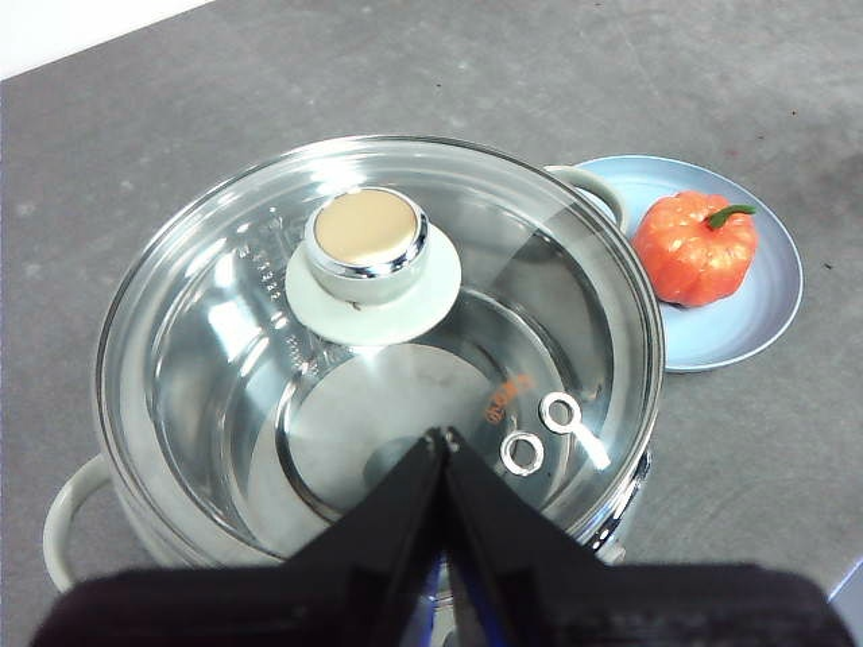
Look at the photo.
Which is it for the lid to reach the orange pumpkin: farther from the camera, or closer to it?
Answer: Farther
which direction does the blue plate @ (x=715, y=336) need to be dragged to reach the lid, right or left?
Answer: Left
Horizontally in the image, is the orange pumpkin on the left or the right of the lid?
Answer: Right
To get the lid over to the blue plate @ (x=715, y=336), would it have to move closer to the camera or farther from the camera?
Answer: Farther
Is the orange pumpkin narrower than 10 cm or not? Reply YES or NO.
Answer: YES
